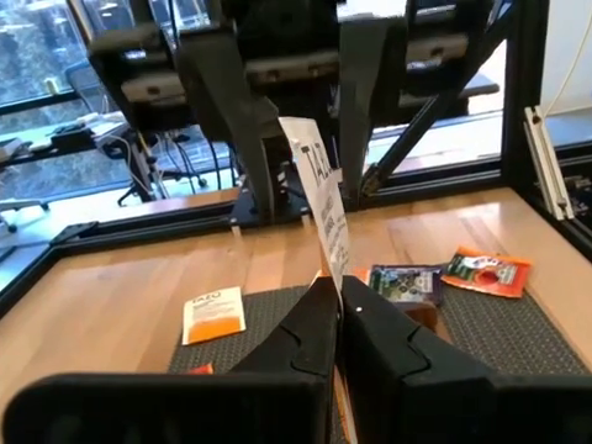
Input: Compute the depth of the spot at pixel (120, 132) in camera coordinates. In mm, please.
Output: 1912 millimeters
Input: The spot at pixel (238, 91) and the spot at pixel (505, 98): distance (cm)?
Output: 48.2 centimeters
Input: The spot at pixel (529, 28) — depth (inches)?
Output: 18.7 inches
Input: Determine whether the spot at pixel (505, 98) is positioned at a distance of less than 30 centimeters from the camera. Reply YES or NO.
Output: NO
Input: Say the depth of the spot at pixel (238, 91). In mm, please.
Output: 179 millimeters
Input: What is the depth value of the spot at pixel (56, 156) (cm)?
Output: 176.9 centimeters
